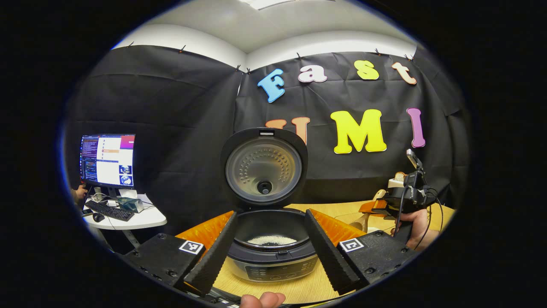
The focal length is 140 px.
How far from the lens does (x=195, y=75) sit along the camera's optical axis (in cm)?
69.8

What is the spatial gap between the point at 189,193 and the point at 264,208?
668 millimetres

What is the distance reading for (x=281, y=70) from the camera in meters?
0.891

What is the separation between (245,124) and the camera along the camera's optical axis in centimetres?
97.6

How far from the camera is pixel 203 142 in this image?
0.835 metres

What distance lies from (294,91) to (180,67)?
0.845 metres

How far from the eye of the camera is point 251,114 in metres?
0.973

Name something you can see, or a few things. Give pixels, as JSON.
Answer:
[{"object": "open rice cooker", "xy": [270, 240]}]

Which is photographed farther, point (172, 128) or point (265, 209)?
point (172, 128)

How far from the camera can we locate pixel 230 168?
0.309 meters

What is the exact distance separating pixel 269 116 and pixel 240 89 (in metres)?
0.427

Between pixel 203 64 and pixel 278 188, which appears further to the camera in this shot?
pixel 203 64

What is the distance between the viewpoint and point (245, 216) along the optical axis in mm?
312

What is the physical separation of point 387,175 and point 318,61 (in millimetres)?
999

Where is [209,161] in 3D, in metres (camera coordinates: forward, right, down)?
(0.866, -0.437, 0.049)

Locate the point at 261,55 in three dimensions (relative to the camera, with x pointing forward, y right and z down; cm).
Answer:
(127.2, -13.9, -142.3)

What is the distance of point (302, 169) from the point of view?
13.26 inches

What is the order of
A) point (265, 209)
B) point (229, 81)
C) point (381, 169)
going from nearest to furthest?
point (265, 209) → point (381, 169) → point (229, 81)
